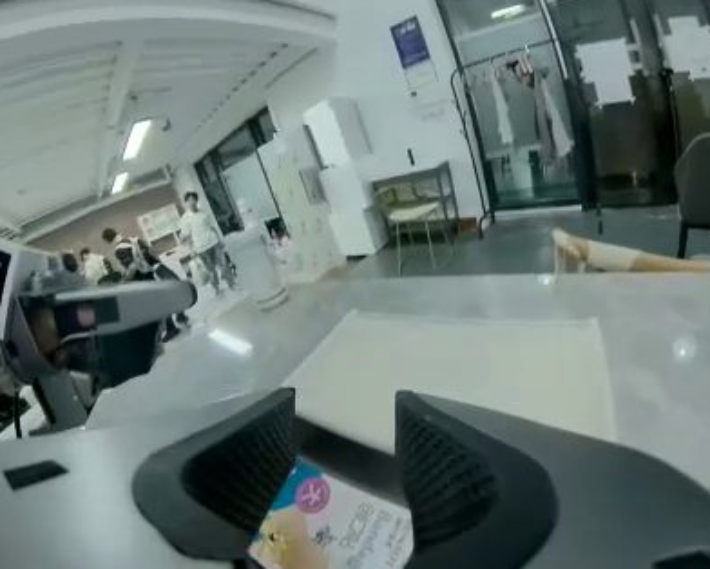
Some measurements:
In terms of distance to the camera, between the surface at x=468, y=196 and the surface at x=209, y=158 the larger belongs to the surface at x=209, y=158.
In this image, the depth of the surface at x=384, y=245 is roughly 2.93 m.
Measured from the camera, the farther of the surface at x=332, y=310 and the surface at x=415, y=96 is the surface at x=415, y=96.
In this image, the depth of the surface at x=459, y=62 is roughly 2.02 m.
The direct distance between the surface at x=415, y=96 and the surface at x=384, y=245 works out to 1.53 m.
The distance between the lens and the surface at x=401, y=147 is 2.57 m.
